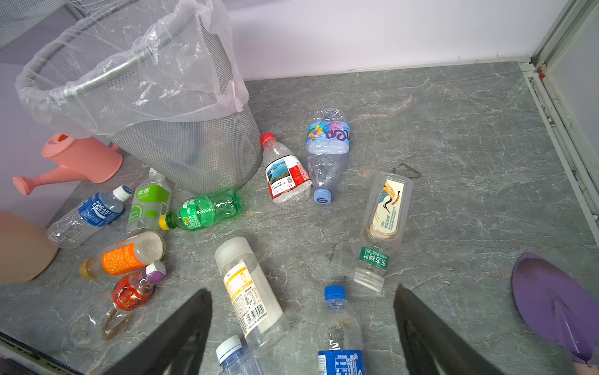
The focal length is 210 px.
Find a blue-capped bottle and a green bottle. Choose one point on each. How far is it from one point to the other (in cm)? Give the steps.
Blue-capped bottle: at (338, 331), depth ≈ 26.3 cm
Green bottle: at (202, 211), depth ≈ 39.1 cm
Gap in the image plane ≈ 26.0 cm
Depth gap = 39.1 - 26.3 = 12.8 cm
Distance = √(gap in the image plane² + depth gap²) = √(26.0² + 12.8²) = 29.0 cm
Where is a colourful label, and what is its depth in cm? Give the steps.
Location: (338, 362)
Edges: (317, 362), (363, 362)
Span in the image = 363 - 317 = 46 px
Physical span ≈ 5.3 cm
Distance = focal length · physical span / span in the image = 210 · 5.3 / 46 = 24.2 cm
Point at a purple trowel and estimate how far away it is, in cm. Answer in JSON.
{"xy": [541, 292], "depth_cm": 26.5}
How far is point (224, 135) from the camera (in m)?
0.37
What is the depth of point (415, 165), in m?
0.40
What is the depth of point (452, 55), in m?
0.51
